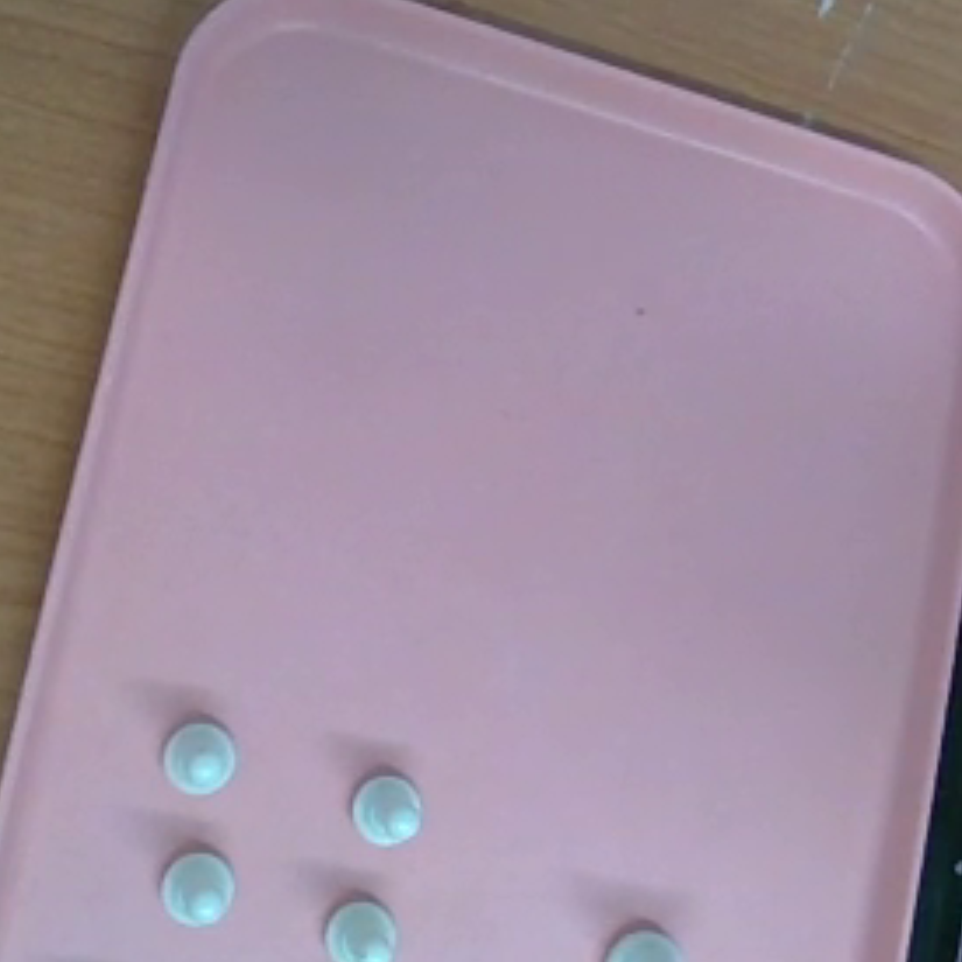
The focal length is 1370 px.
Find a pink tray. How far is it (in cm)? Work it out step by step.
Location: (536, 439)
Edge pixels: (41, 633), (928, 781)
Apparent size = √((928 - 41)² + (781 - 633)²) = 899 px
Physical size ≈ 21.9 cm
Distance from the camera = focal length × physical size / apparent size = 1370 × 21.9 / 899 = 33.4 cm
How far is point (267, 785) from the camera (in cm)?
31.2
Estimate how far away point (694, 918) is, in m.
0.335
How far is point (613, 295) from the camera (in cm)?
34.4
